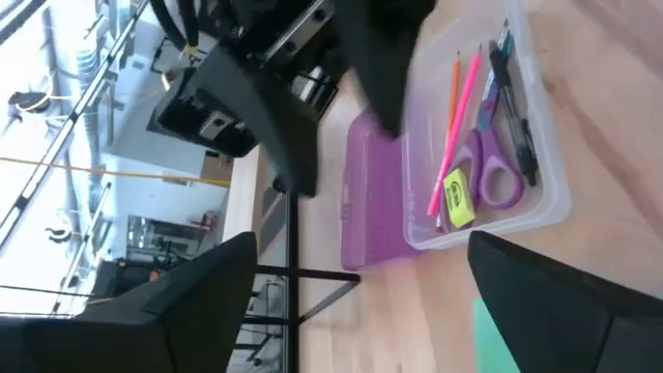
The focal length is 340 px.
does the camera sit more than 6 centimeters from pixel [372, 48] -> Yes.
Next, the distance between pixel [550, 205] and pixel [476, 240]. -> ~15.5 centimeters.
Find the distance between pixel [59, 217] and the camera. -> ~373.6 centimeters.
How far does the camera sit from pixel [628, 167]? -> ~19.3 centimeters.
